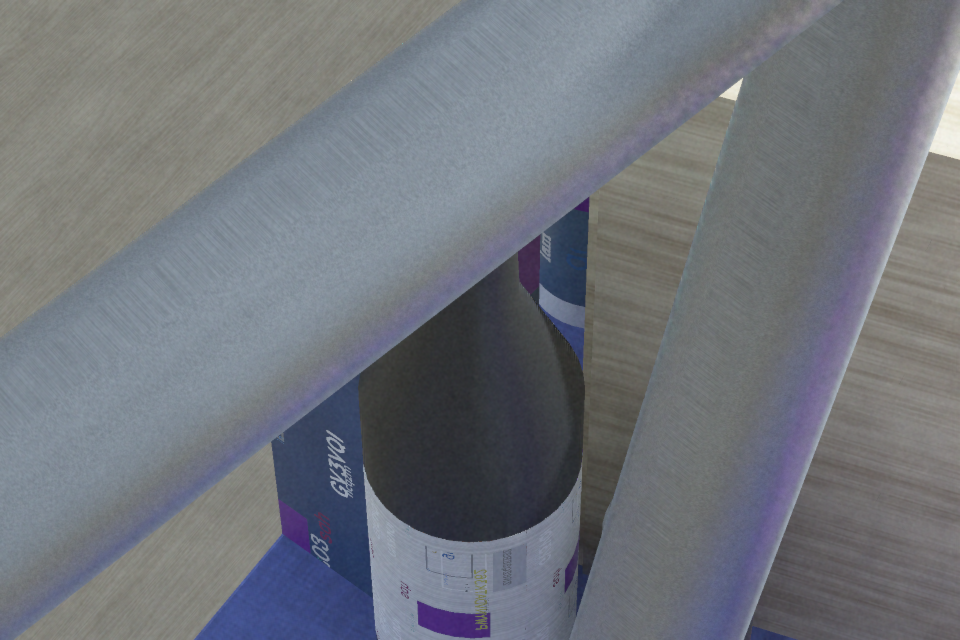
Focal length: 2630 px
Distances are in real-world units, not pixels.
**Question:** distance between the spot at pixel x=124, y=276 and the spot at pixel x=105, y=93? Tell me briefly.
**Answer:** roughly 1.866 meters

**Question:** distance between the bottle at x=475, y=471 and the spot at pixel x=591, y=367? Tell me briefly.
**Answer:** roughly 0.104 meters

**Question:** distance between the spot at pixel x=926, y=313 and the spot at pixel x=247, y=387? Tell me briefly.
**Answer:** roughly 0.406 meters

